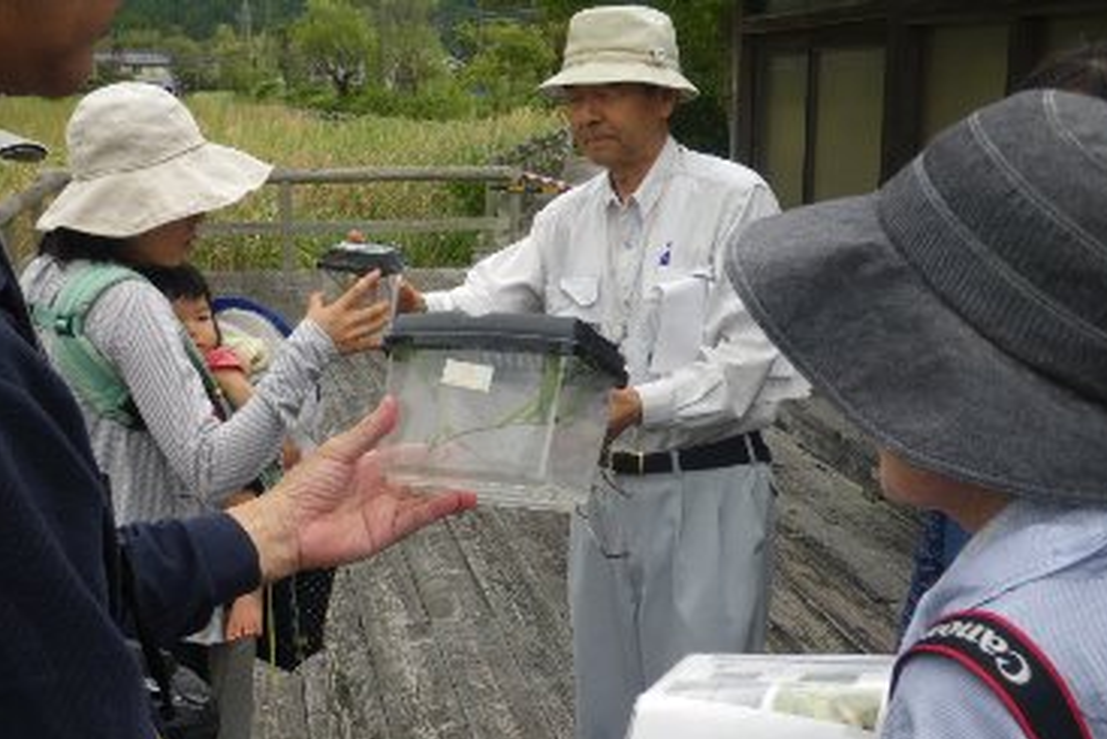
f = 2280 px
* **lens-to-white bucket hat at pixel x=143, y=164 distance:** 3.68 metres.
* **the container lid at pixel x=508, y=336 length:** 0.33 metres.
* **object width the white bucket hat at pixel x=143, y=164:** 0.32 metres.
